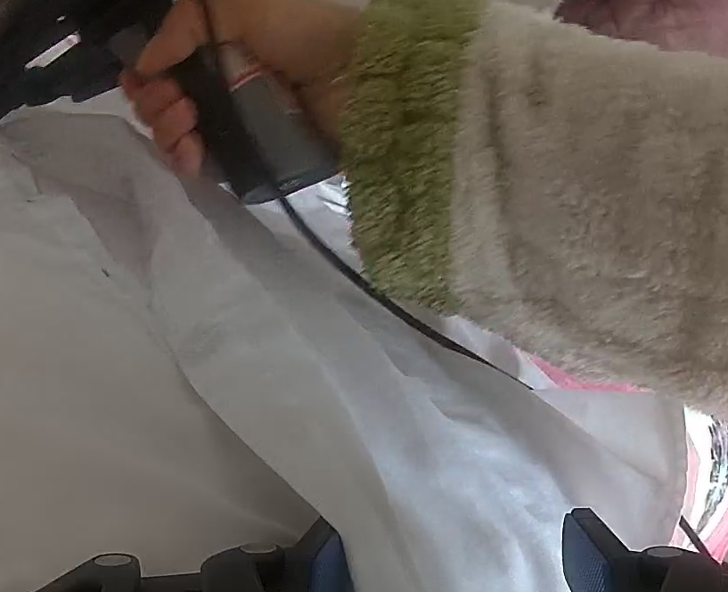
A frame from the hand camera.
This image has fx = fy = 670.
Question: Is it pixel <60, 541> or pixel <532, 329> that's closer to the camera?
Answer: Pixel <60, 541>.

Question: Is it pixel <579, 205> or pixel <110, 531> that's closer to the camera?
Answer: Pixel <110, 531>.

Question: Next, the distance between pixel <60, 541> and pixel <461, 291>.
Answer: ~14.9 centimeters.

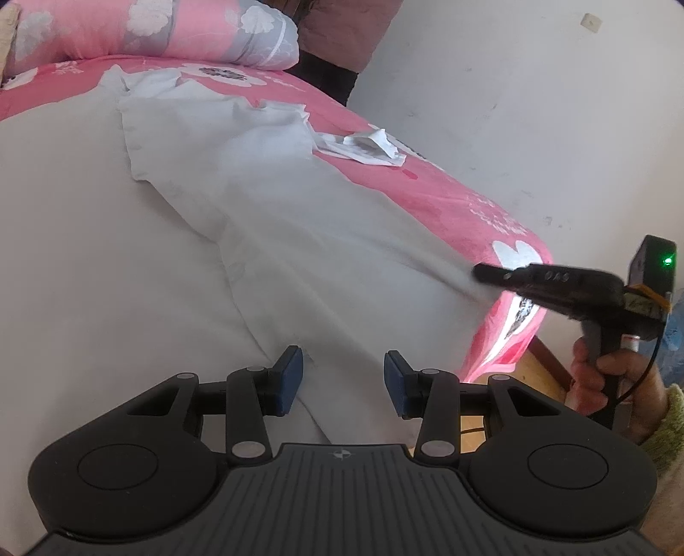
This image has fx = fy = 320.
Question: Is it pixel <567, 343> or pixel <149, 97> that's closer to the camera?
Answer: Pixel <149, 97>.

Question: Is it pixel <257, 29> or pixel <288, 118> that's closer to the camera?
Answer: Pixel <288, 118>.

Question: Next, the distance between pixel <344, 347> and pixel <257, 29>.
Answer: ~90.1 centimeters.

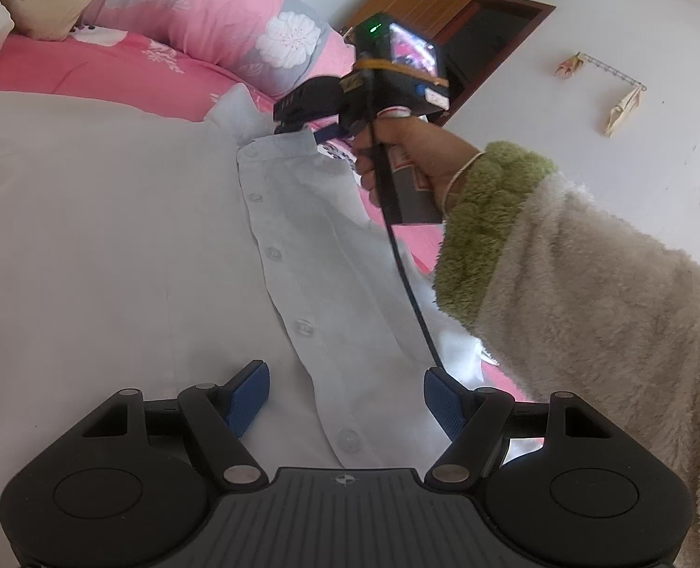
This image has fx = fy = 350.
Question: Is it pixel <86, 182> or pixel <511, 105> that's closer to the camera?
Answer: Pixel <86, 182>.

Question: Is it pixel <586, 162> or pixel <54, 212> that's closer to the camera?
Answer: Pixel <54, 212>.

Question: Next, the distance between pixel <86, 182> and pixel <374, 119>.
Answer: ~20.5 centimeters.

